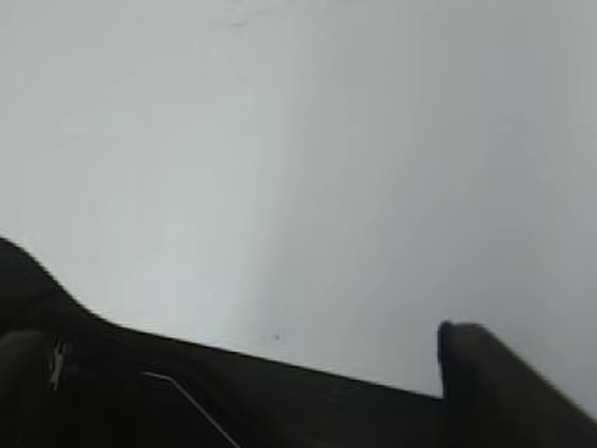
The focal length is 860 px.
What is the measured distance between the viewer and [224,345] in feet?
1.026

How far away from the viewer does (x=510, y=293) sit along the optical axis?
0.312 meters

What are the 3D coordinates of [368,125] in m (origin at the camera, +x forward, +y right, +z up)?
(0.318, 0.026, 0.037)

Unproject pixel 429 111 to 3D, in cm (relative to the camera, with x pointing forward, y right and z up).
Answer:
(31.8, 4.8, 4.1)

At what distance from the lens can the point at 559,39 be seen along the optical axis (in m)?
0.319

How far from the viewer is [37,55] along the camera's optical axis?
323 mm

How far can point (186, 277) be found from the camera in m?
0.315

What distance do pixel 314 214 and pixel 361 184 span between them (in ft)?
0.067

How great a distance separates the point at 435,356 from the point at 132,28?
0.543 ft

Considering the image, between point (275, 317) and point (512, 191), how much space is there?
0.317 feet

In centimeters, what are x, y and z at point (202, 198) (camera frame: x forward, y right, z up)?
(31.7, -3.6, 0.9)

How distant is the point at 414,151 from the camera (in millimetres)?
317

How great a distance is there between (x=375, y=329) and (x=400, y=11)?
0.118 m

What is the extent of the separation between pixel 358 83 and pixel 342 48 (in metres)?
0.015

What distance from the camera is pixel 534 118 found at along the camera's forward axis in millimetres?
317

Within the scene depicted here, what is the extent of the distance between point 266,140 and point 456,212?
74 millimetres

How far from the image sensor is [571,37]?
319 millimetres

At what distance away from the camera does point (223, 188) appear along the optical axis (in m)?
0.317
